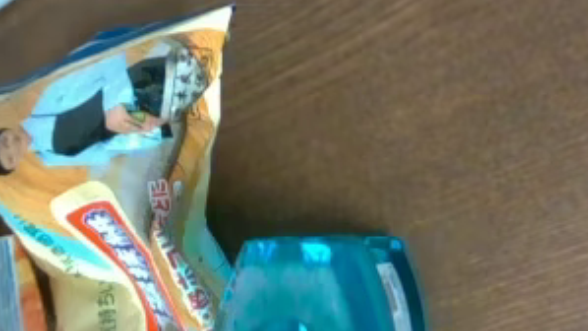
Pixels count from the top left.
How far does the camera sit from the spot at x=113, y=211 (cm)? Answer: Around 20.6 cm
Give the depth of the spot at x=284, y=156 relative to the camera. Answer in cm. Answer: Around 26.8 cm
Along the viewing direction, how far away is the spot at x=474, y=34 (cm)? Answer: Around 25.3 cm
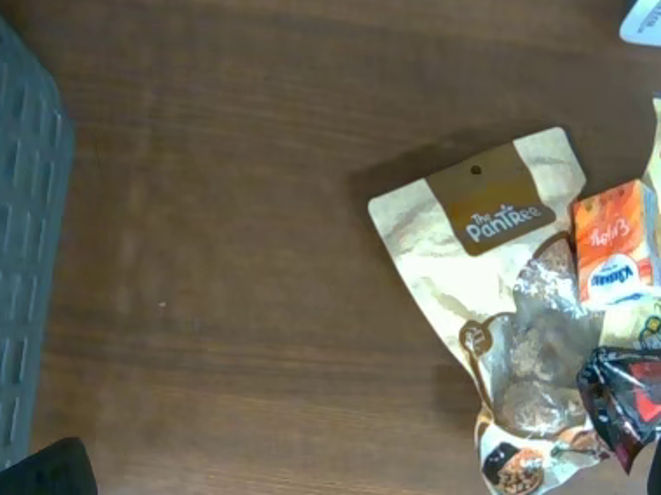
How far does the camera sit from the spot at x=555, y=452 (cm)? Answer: Around 35.1 cm
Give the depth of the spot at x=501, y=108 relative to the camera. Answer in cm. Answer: Around 41.1 cm
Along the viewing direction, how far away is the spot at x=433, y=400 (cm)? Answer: Around 38.5 cm
